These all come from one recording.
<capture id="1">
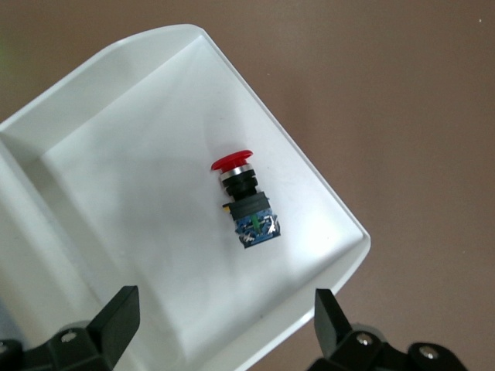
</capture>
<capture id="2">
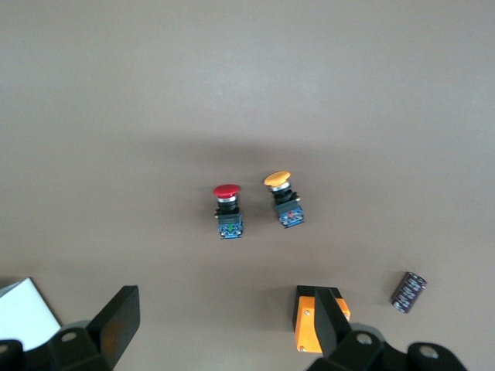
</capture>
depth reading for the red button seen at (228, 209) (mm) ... 445
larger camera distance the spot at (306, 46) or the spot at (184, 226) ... spot at (184, 226)
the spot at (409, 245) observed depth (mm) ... 485
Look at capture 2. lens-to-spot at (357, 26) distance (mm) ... 408
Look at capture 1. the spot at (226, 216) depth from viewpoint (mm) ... 278
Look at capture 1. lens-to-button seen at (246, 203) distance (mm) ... 249
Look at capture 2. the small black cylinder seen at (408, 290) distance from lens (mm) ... 482
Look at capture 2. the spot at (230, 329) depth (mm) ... 526
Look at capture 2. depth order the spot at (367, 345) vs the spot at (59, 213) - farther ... spot at (59, 213)
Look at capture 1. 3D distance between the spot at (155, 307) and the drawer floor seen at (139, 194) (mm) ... 106
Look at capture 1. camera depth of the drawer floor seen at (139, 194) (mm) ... 284
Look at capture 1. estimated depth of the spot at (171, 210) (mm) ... 281
